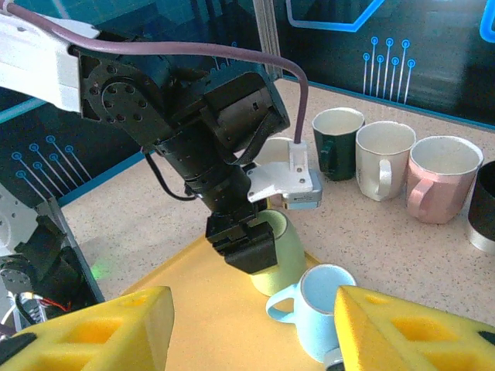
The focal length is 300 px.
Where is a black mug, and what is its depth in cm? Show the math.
Position in the image: (336, 125)
Opposite edges: (338, 107), (338, 180)
Span in pixels = 180 − 107 = 73 px
Physical span ≈ 12.6 cm
Distance from the camera = focal length × physical span / span in pixels = 300 × 12.6 / 73 = 51.8 cm
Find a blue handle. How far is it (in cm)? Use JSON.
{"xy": [281, 316], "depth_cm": 37.4}
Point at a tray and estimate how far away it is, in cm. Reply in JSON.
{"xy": [224, 330], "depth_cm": 39.6}
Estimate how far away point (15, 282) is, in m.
0.407
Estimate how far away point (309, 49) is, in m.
0.847
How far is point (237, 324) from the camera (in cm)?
39.8
